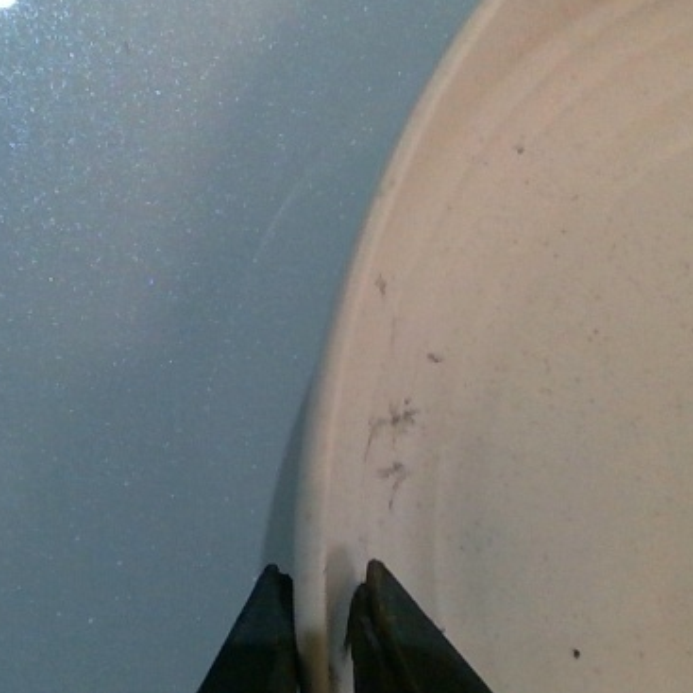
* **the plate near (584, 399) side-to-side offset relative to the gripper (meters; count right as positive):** 0.043
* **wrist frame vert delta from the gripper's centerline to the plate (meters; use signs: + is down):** -0.015
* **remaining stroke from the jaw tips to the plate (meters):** 0.025
